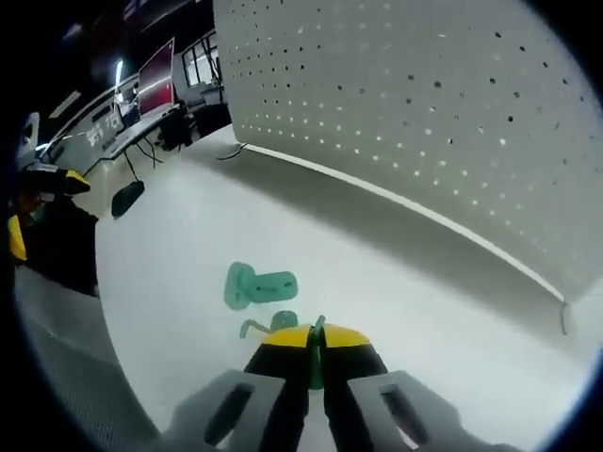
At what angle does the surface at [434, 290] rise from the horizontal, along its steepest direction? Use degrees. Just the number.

0

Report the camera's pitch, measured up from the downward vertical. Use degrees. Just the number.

42

